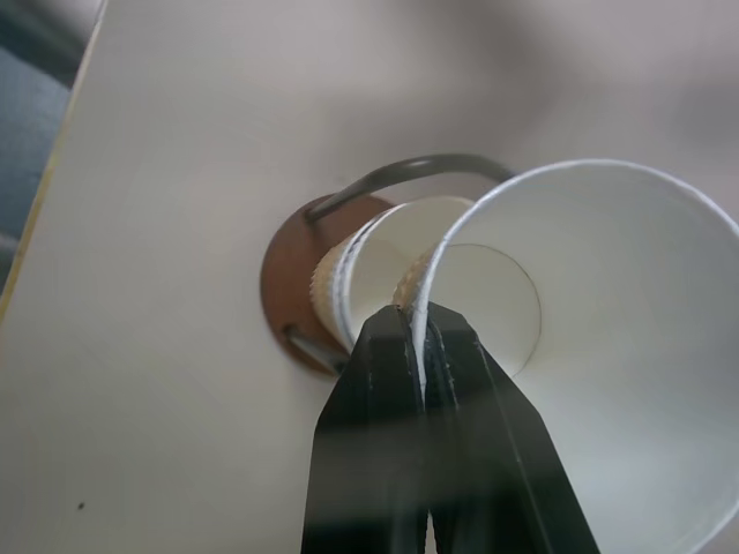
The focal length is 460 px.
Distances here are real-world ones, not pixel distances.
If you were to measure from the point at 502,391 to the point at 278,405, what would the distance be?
211 millimetres

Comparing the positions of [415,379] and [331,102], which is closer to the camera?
[415,379]

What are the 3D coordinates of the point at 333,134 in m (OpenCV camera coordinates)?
(-0.018, -0.087, 0.271)

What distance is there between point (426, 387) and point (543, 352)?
0.311 feet

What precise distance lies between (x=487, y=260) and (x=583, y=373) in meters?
0.047

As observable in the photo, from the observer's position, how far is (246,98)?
0.255 meters

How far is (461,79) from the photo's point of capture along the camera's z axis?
30.2 cm

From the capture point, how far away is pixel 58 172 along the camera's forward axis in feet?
0.739

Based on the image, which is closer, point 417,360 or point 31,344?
point 417,360

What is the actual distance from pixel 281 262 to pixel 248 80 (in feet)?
0.346

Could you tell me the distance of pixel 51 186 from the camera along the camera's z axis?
22.4cm

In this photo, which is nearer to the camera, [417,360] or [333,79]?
[417,360]

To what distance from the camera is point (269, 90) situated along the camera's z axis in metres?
0.260

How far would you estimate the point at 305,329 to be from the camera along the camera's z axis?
0.262 meters

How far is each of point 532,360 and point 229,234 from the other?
171 millimetres

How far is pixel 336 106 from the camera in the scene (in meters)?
0.272

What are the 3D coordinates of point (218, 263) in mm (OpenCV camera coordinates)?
(-79, -9, 249)

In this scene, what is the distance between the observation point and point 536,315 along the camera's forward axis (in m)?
0.154

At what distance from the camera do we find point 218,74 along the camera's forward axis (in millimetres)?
252

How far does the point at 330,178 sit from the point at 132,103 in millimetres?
113

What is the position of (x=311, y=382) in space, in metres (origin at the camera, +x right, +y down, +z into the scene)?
(-0.030, 0.060, 0.263)
